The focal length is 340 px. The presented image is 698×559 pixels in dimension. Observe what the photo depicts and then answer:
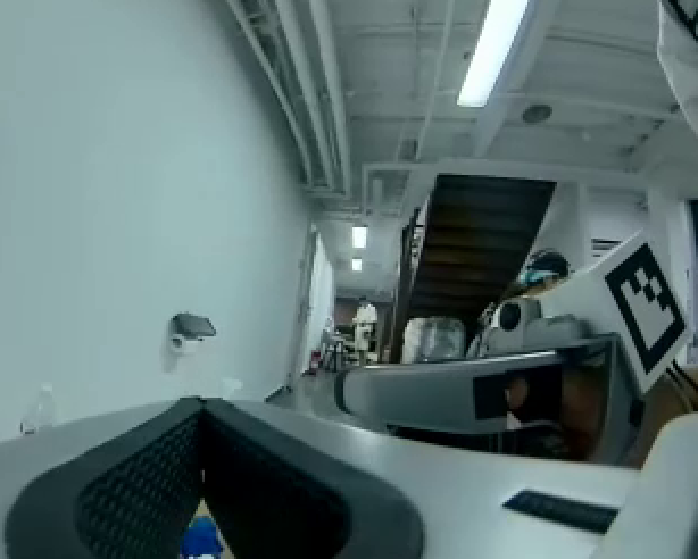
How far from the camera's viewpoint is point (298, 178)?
126.78 inches

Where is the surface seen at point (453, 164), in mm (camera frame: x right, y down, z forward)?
(959, -970, 3131)

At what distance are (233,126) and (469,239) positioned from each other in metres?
2.992

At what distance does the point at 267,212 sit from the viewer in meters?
2.356

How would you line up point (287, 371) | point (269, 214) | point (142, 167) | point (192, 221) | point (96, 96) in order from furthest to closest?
point (287, 371)
point (269, 214)
point (192, 221)
point (142, 167)
point (96, 96)

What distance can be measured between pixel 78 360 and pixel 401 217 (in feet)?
13.134

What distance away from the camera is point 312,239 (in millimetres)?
3897

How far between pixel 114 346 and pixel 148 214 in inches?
18.05

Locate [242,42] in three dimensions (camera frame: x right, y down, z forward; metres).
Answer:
(-0.502, -1.352, 1.629)

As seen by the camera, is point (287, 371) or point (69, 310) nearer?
point (69, 310)

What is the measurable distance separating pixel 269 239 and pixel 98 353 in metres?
1.727

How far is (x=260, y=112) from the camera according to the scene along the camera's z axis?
2021mm

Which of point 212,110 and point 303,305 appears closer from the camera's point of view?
point 212,110

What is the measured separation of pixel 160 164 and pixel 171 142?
0.121m

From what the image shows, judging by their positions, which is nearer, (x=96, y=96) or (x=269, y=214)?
(x=96, y=96)

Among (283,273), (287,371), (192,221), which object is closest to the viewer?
(192,221)

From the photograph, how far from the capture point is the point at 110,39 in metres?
0.666

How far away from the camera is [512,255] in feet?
12.722

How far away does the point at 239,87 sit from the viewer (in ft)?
5.437

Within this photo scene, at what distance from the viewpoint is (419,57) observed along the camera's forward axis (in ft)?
7.092

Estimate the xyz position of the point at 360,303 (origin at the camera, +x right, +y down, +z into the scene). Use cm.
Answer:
(15.5, 31.9, 488.4)

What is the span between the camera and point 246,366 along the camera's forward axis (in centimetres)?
227.2

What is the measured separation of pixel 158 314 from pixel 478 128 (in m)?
2.809
